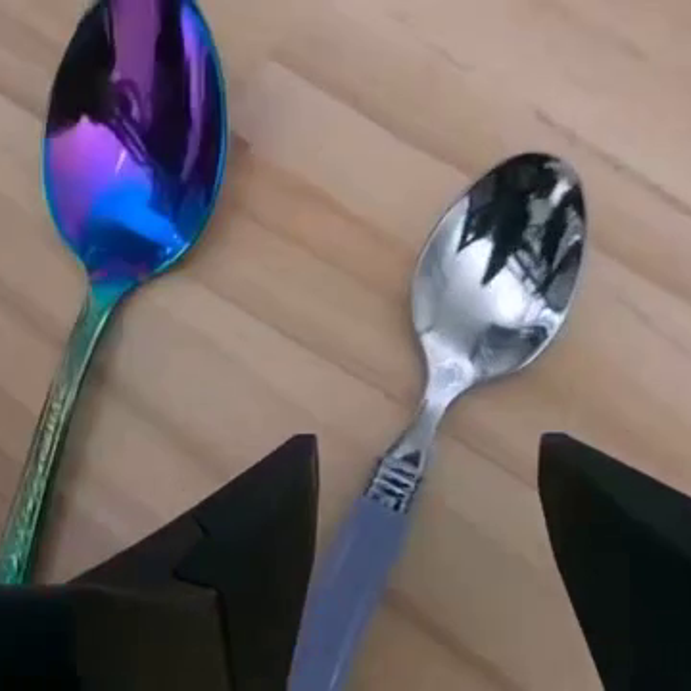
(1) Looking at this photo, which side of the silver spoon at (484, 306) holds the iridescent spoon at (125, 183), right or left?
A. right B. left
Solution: B
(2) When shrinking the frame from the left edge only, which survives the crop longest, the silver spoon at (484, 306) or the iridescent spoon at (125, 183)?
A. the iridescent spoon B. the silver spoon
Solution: B
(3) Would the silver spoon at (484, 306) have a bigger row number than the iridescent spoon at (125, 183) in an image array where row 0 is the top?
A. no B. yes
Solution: B
